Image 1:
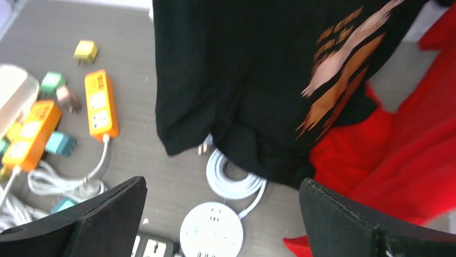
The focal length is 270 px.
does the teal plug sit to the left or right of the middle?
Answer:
left
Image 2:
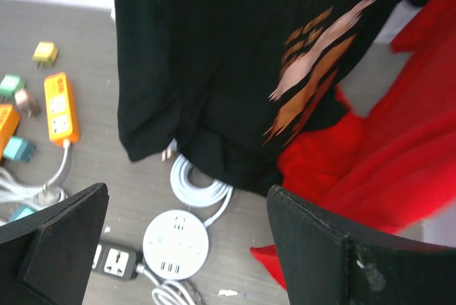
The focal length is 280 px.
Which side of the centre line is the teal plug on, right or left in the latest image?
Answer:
left
